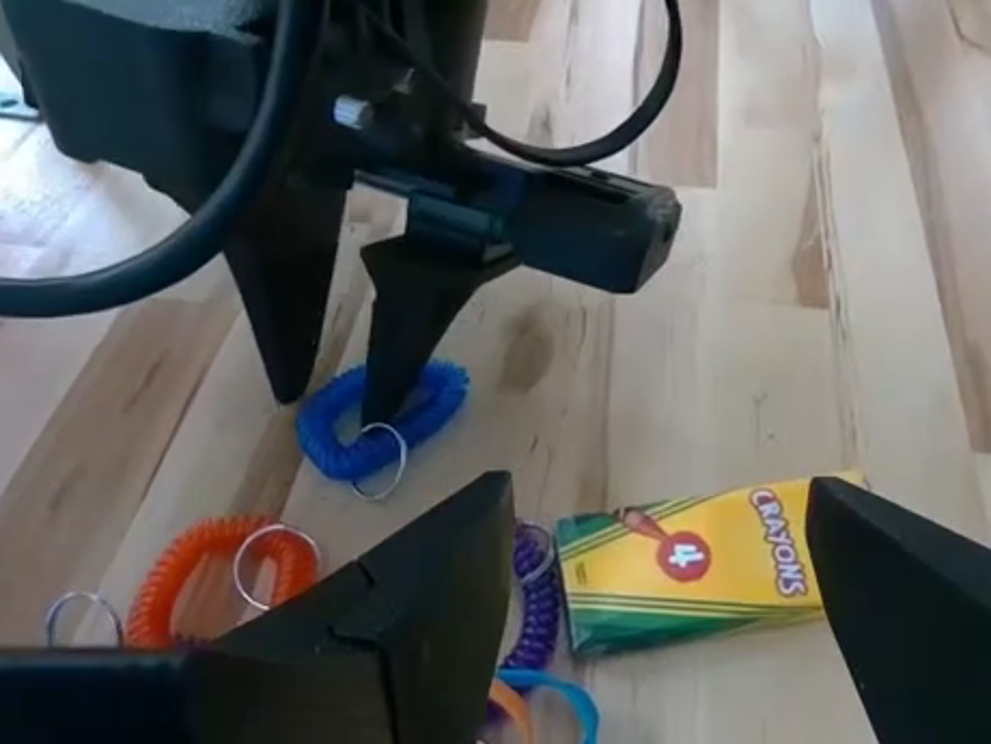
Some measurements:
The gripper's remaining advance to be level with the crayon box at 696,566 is 7.2 cm.
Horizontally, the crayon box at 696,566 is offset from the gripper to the right.
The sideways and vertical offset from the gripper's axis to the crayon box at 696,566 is 1.8 cm right and 5.8 cm down.
